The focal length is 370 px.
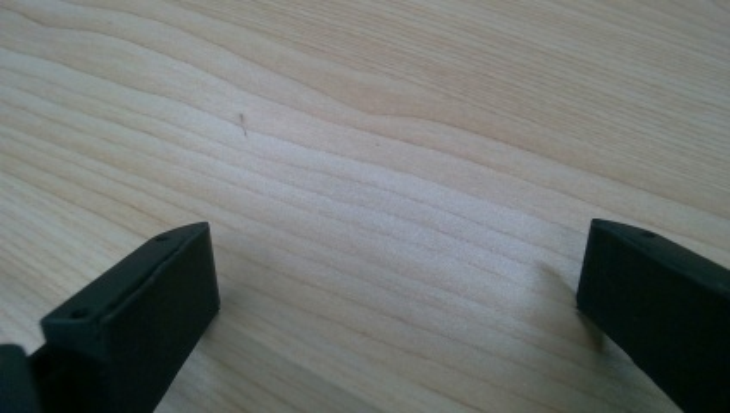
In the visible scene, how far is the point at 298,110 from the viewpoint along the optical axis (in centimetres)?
14.5

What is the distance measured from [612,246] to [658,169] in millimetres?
79

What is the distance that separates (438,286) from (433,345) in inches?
0.71

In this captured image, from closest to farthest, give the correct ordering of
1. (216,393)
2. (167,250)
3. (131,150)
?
(167,250) < (216,393) < (131,150)

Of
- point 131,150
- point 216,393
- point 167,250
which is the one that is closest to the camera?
point 167,250

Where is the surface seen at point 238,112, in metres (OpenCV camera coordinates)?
(-0.048, -0.037, 0.145)

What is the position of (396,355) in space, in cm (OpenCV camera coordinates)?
(1.0, 4.5, 11.2)

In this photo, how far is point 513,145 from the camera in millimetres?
140

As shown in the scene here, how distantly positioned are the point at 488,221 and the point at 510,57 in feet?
0.249

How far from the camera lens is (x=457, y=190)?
0.133m

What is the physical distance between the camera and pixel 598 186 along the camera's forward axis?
0.439 feet

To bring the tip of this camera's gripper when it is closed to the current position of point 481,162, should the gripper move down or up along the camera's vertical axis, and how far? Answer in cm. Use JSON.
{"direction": "up", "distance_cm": 2.5}

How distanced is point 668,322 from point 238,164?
0.128 metres

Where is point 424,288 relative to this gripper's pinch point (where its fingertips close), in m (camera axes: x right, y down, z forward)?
(0.011, 0.018, 0.008)

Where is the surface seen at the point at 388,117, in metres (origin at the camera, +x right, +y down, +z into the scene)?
(0.010, -0.035, 0.144)

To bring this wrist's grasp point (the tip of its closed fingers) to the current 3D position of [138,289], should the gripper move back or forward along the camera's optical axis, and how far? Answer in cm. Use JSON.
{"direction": "back", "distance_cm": 4.9}

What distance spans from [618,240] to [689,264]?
13mm

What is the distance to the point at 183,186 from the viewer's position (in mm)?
132

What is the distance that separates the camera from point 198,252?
3.25 inches

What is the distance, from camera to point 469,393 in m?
0.109

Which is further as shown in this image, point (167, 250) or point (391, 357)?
point (391, 357)

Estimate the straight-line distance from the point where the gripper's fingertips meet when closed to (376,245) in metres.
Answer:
0.014

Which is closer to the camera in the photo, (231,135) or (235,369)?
(235,369)

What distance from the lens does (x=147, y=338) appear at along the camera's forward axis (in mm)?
65

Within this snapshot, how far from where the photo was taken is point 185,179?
13.4cm

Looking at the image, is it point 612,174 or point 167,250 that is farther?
point 612,174

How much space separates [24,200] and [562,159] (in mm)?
193
